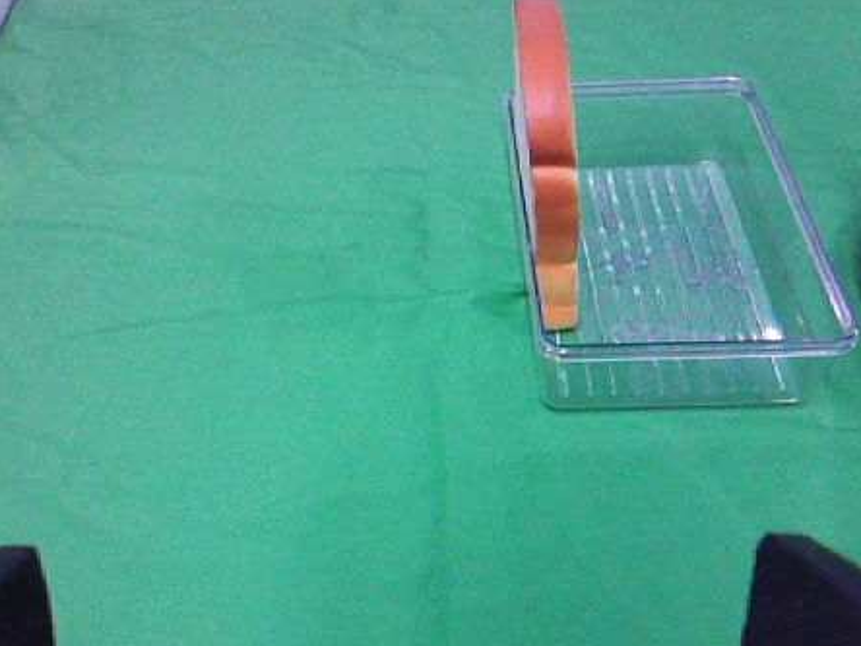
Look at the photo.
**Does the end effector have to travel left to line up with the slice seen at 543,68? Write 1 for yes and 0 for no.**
0

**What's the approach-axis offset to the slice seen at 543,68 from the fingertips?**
The slice seen at 543,68: 31.2 centimeters.

